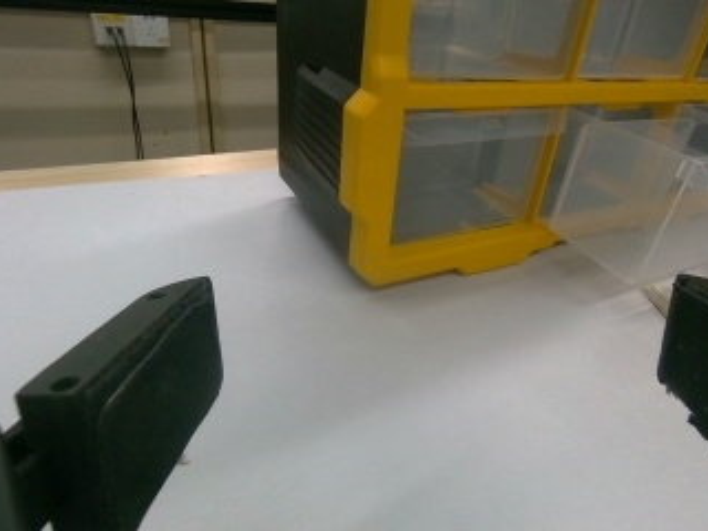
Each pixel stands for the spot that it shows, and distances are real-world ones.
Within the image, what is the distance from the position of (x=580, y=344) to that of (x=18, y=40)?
148.8 centimetres

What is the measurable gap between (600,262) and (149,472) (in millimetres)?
281

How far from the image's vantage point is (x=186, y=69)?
4.690ft

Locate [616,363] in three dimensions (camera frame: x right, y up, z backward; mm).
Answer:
(140, -53, -245)

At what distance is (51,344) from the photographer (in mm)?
235

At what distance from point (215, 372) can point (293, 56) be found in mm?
263

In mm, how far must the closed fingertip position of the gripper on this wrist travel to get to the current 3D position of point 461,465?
110

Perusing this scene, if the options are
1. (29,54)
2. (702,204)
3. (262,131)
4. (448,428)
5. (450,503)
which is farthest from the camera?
(262,131)

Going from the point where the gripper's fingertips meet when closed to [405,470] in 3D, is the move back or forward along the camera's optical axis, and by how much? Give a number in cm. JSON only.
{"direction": "forward", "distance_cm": 7.5}

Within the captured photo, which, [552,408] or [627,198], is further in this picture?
[627,198]

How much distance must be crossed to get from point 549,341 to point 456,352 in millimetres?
56

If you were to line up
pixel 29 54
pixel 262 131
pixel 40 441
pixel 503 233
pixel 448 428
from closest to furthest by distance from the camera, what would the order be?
1. pixel 40 441
2. pixel 448 428
3. pixel 503 233
4. pixel 29 54
5. pixel 262 131

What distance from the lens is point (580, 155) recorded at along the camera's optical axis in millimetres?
283

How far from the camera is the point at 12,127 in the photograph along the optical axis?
131.9 cm

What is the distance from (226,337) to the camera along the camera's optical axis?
246 millimetres

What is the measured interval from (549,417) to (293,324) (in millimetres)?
135

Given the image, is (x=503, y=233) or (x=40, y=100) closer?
(x=503, y=233)

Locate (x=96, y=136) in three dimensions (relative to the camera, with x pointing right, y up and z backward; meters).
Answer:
(-0.732, 0.370, -1.417)

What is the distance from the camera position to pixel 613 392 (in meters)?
0.227

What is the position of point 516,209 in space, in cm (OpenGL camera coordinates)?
(11.0, 3.8, -31.7)

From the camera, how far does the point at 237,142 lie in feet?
5.288

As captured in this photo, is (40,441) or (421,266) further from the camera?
(421,266)

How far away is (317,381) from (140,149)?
57.66 inches

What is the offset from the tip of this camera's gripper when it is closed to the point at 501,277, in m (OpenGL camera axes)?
(0.078, -0.002, -0.199)

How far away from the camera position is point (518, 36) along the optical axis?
0.247 meters

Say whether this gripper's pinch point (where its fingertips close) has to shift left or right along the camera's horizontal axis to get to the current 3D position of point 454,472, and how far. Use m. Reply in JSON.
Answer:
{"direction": "right", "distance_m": 0.021}

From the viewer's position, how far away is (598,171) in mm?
274
